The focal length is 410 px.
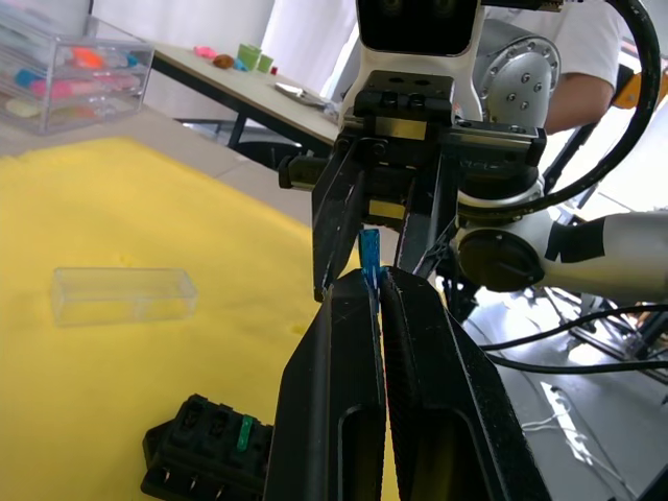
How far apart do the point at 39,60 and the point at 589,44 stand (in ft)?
3.079

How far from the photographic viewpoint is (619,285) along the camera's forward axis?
298mm

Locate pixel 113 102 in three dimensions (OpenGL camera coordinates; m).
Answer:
(-0.346, 0.229, -0.639)

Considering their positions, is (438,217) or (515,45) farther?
(515,45)

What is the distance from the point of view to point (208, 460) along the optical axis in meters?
0.197

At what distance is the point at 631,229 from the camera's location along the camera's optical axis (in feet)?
0.961

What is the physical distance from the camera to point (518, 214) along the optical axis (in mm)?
267

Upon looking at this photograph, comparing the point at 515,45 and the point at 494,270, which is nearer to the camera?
the point at 515,45

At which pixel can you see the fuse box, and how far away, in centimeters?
[210, 450], 19.9 centimeters

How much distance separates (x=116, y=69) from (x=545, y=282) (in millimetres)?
645

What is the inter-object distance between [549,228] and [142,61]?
0.673m

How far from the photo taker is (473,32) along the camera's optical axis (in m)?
0.145

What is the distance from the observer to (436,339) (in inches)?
2.63

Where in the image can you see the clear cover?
(123,295)

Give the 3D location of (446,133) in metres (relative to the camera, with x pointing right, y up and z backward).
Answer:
(0.042, 0.043, -0.151)

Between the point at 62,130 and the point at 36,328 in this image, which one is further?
the point at 62,130

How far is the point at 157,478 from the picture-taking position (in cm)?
19.7

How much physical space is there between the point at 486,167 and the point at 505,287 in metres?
0.197

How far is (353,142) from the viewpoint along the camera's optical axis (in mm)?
160
